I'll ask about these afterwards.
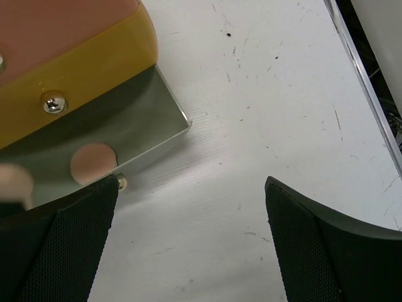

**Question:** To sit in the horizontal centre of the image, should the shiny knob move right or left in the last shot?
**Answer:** right

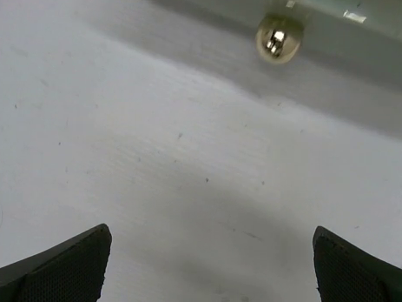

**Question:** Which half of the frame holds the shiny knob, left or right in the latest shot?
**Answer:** right

